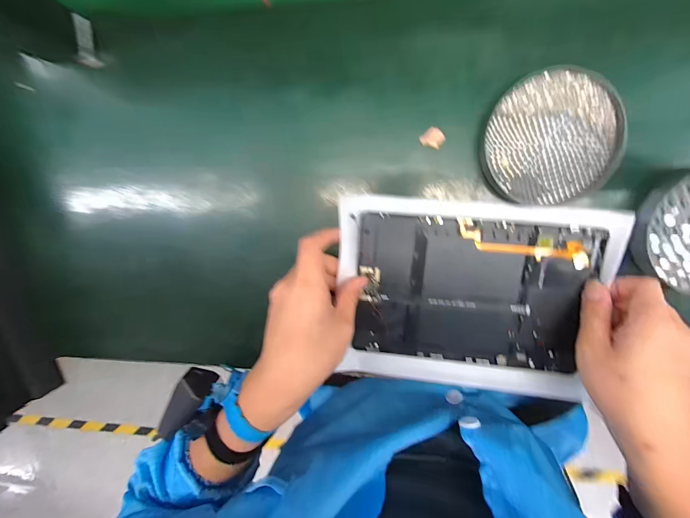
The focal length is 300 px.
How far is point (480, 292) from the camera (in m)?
0.308
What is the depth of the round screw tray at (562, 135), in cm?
27.5
